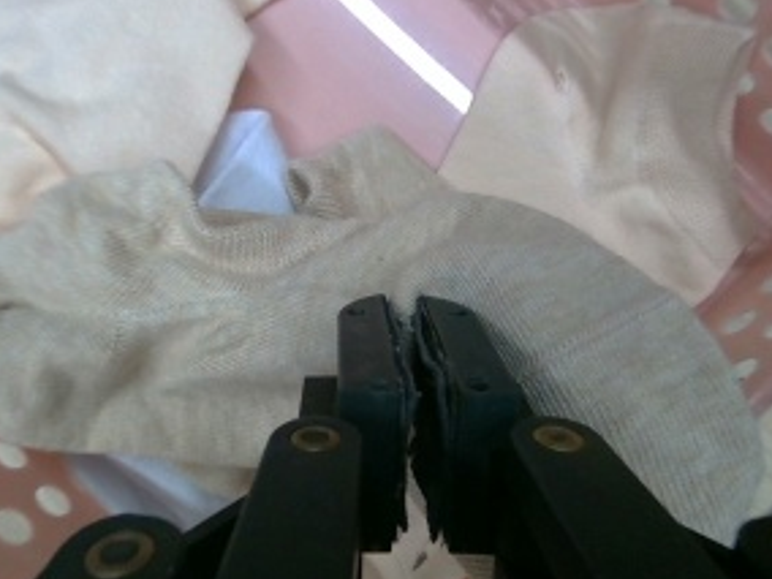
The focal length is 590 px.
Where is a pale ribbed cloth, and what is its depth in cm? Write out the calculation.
Position in the image: (593, 139)
Edge pixels: (496, 57), (733, 172)
Size in pixels = √((733 - 496)² + (172 - 57)²) = 263 px
Real size ≈ 7.2 cm
Depth = focal length · real size / size in pixels = 590 · 7.2 / 263 = 16.2 cm
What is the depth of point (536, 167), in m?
0.169
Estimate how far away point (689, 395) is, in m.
0.094
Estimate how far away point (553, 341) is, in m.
0.103
